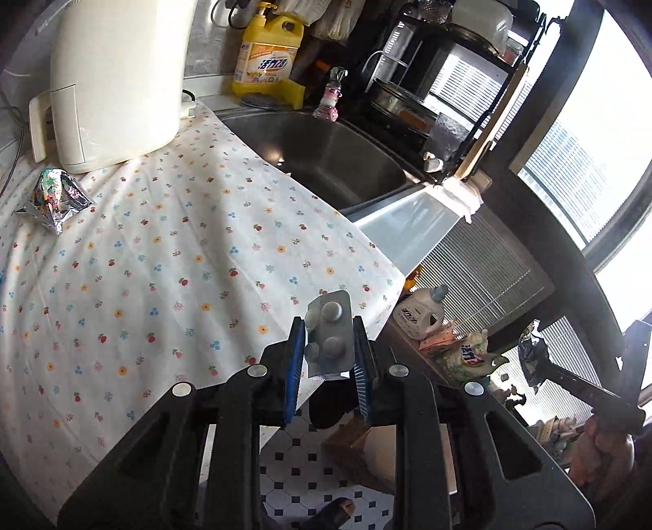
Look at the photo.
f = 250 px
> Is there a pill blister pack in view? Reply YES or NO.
YES.
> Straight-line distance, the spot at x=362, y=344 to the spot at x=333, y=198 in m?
0.526m.
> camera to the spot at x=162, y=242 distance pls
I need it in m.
0.200m.
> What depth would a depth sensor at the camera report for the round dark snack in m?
Not in the image.
